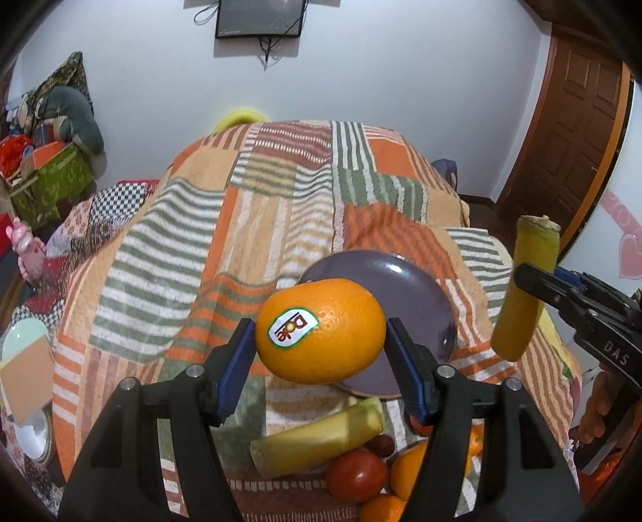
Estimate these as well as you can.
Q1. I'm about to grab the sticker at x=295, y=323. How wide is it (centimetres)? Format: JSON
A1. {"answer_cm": 1.3}

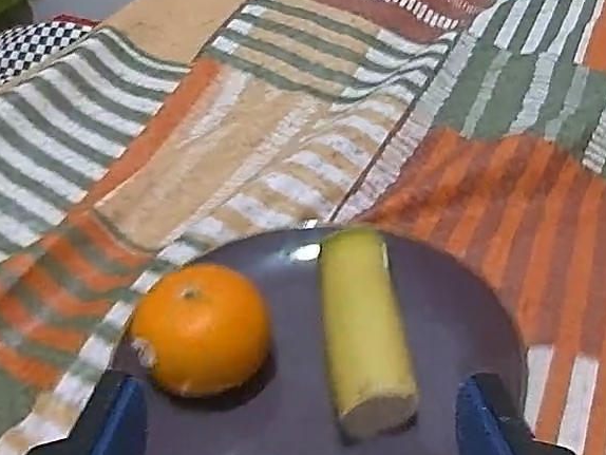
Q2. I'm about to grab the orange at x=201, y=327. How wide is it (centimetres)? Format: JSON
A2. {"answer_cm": 6.2}

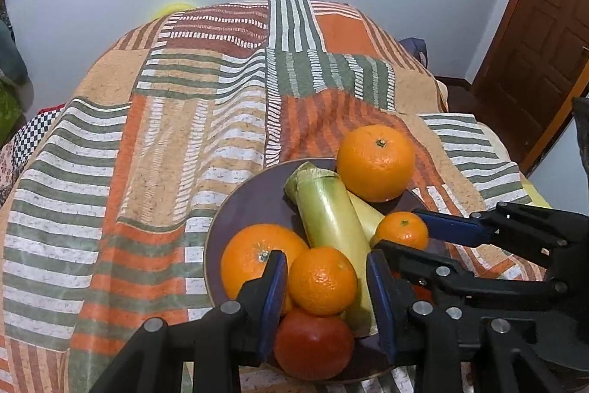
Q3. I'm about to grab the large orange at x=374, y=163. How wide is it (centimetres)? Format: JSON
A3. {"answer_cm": 6.6}

